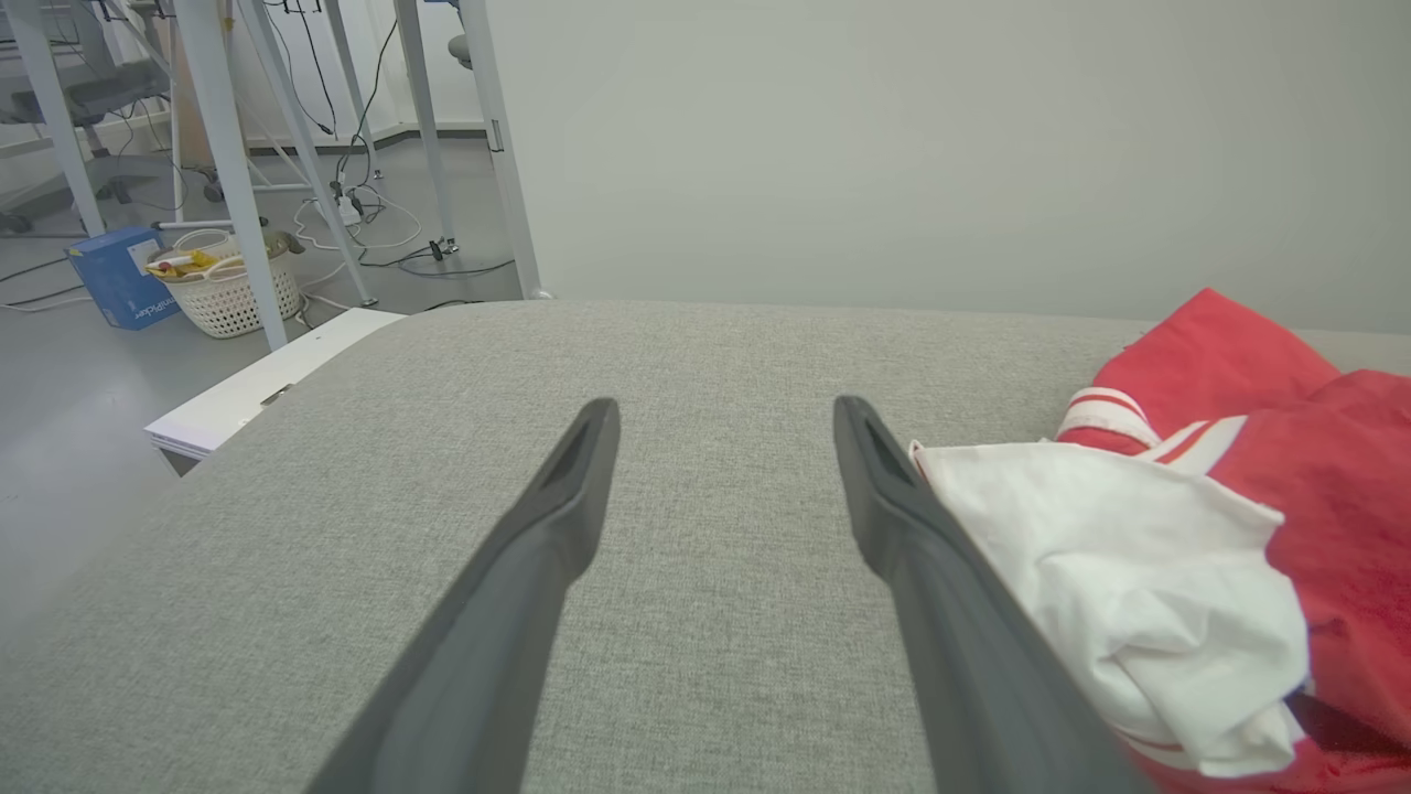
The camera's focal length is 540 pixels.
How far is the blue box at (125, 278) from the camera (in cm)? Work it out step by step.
Real span ≈ 21.8 cm
Edges: (108, 232), (143, 327)
Span in pixels = √((143 - 108)² + (327 - 232)²) = 101 px
Depth = focal length · real span / span in pixels = 540 · 21.8 / 101 = 116.6 cm
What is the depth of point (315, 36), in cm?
214.8
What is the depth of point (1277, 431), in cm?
17.9
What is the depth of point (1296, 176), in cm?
50.6
